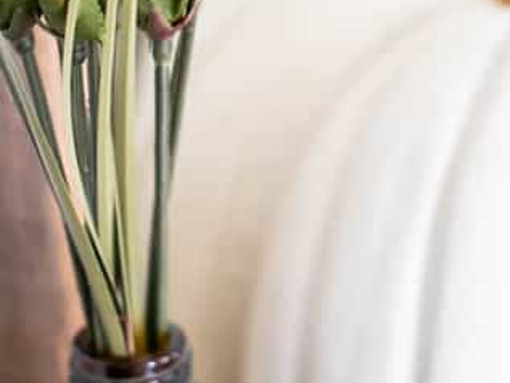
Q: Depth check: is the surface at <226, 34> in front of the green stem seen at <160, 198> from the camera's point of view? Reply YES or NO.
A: NO
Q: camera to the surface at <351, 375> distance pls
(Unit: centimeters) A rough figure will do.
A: Roughly 68 cm
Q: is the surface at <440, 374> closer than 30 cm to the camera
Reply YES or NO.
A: NO
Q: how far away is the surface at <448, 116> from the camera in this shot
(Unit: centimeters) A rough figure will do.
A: Roughly 70 cm
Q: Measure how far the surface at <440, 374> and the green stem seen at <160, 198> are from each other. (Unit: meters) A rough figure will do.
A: Roughly 0.09 m
